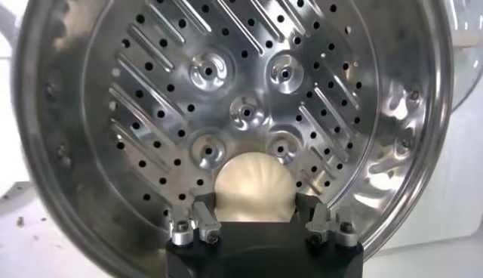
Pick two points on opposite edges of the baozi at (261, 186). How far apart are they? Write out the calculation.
Actual size ≈ 7.6 cm
Opposite edges: (214, 186), (296, 186)
Size in the image = 296 - 214 = 82 px
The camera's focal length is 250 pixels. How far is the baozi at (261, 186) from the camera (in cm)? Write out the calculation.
Depth = focal length × actual size / size in the image = 250 × 7.6 / 82 = 23.2 cm
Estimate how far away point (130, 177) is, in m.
0.236
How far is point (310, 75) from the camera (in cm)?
24.9
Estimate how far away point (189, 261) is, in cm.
12.7
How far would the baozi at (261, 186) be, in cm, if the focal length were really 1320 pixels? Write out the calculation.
Depth = focal length × actual size / size in the image = 1320 × 7.6 / 82 = 122.3 cm
